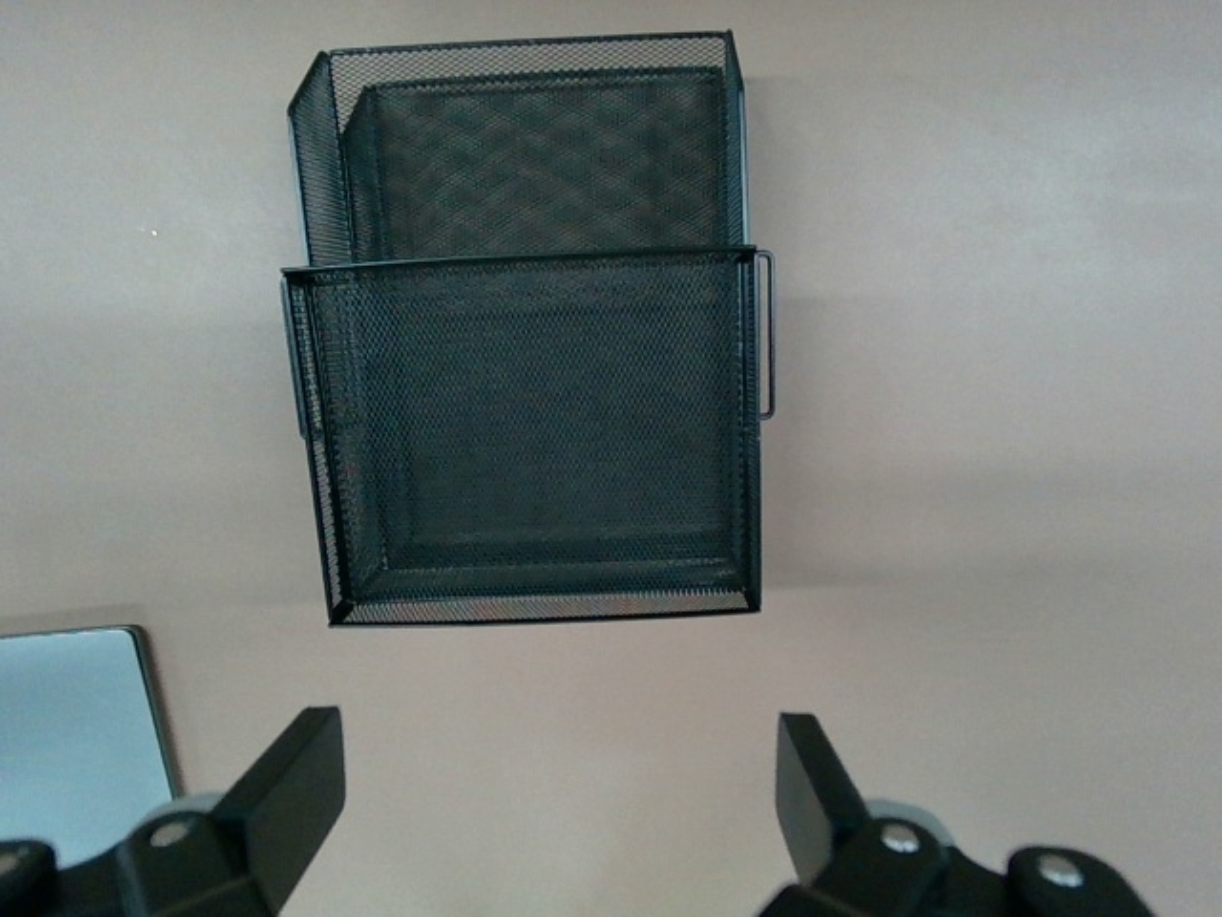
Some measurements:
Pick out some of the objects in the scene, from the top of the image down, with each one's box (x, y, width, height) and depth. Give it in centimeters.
black mesh metal basket: [288, 32, 460, 234]; 50.8 cm
black mesh metal basket: [284, 246, 487, 379]; 54.2 cm

